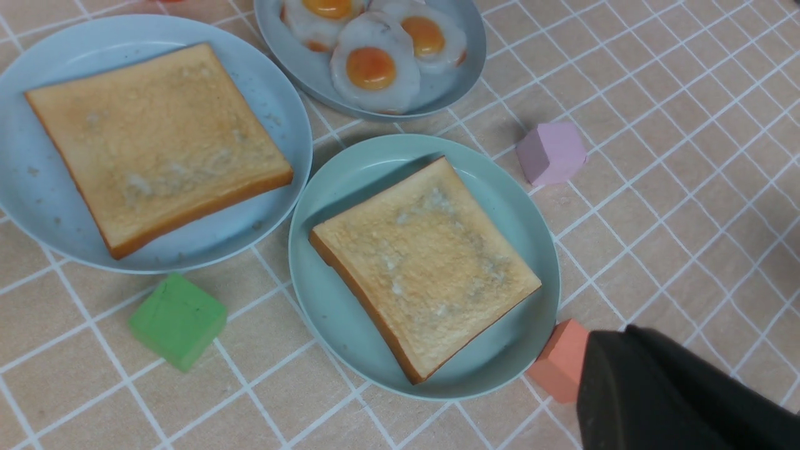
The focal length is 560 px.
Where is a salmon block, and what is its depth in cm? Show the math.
Location: (560, 359)
Endpoints: (547, 392), (587, 330)
Size in the image = sqrt((587 - 547)^2 + (392 - 330)^2) = 74 px
Actual size ≈ 4.7 cm
Distance = focal length * actual size / size in the image = 560 * 4.7 / 74 = 35.6 cm
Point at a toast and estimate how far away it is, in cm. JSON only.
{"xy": [425, 269], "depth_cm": 36.5}
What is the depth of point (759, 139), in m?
0.556
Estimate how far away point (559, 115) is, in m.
0.492
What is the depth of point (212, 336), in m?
0.313
